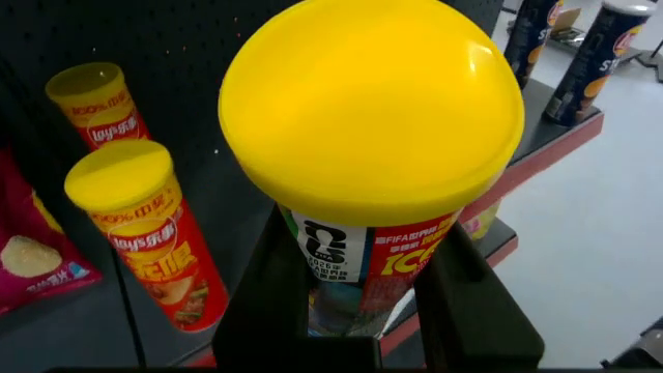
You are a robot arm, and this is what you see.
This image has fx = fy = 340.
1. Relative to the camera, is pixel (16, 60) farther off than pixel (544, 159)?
No.
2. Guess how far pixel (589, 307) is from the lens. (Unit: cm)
138.9
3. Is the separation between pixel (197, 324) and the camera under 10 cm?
No.
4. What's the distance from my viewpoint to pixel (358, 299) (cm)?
9.5
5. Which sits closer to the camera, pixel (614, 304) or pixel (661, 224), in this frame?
pixel (614, 304)
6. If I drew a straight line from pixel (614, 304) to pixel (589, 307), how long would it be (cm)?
12.4
